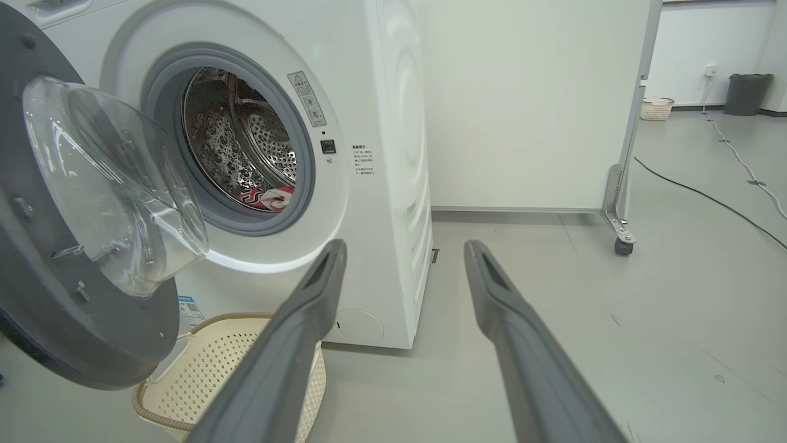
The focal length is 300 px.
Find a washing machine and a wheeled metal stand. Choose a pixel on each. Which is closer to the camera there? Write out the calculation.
Washing machine: pixel (272, 87), depth ≈ 42.7 cm
Wheeled metal stand: pixel (624, 242), depth ≈ 84.7 cm
Compare the depths: 42.7 < 84.7
Answer: washing machine
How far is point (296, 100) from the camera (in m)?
0.43
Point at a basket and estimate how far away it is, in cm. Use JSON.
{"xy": [173, 395], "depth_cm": 52.7}
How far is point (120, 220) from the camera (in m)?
0.32
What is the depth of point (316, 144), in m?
0.47
